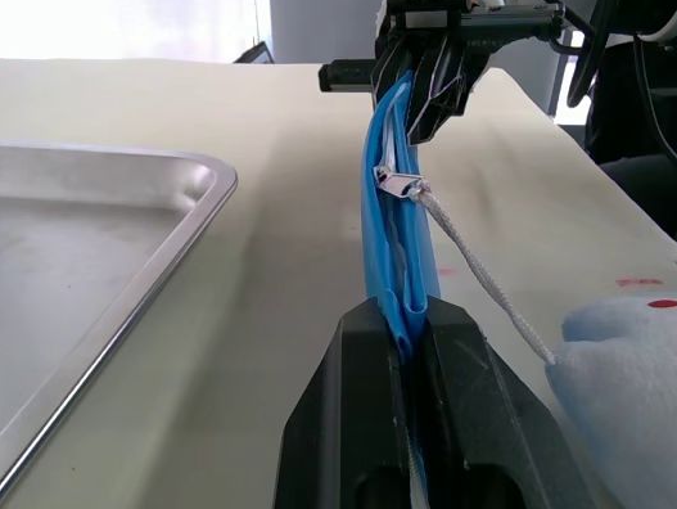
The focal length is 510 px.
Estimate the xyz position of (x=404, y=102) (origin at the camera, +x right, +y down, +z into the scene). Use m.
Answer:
(0.018, -0.042, 0.141)

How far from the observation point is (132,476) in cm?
15.0

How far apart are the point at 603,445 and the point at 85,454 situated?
15.0 cm

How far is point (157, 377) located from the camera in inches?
7.26

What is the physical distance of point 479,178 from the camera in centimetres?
34.0

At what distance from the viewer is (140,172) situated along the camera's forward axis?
0.30 m

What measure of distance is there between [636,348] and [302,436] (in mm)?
104

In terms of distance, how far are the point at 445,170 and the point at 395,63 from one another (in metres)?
0.14

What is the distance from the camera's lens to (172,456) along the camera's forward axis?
0.504 feet

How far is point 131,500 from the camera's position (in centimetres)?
14.2

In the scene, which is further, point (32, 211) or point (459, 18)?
point (32, 211)

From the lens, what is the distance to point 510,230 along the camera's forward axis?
279 millimetres

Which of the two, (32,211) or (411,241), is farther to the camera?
(32,211)

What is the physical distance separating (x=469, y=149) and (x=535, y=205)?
0.10 m

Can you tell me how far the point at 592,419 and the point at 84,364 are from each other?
14.8 cm

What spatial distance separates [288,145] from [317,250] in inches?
6.26

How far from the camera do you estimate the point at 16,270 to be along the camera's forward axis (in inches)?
9.94

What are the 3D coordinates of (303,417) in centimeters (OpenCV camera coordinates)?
(-0.5, 2.1, 6.7)

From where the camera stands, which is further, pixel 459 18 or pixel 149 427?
pixel 459 18

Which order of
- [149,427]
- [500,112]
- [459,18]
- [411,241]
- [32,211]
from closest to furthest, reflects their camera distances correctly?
[411,241] < [149,427] < [459,18] < [32,211] < [500,112]

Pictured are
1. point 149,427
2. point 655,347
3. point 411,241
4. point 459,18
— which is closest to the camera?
point 411,241

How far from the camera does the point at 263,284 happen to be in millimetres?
231

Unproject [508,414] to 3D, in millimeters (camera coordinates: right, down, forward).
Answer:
(21, 20, 62)
